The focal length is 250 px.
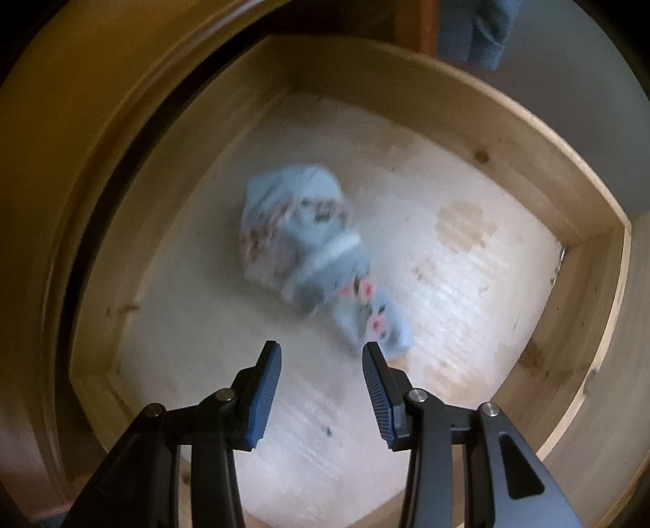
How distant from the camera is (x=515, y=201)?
151 millimetres

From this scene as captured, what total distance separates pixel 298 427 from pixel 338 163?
208 mm

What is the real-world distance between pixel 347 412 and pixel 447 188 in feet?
0.60

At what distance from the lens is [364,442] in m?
0.15

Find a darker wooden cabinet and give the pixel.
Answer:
(81, 121)

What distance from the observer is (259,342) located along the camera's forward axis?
17.9 centimetres

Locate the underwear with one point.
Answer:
[308,247]

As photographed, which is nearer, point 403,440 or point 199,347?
point 403,440

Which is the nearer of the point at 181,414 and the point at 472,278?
the point at 181,414

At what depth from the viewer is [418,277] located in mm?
162

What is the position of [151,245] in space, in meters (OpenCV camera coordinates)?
(-0.174, -0.034, 0.212)

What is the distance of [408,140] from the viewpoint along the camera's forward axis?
178 millimetres

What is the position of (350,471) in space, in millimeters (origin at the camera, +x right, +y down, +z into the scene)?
(23, 148, 149)

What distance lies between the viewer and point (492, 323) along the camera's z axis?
14.6 centimetres

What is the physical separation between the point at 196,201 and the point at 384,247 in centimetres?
18.0

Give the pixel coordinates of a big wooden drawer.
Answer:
(479, 134)

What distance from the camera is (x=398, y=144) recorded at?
0.18m

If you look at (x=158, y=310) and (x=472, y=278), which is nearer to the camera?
(x=472, y=278)

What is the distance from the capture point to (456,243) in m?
0.16

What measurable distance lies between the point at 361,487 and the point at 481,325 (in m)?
0.15
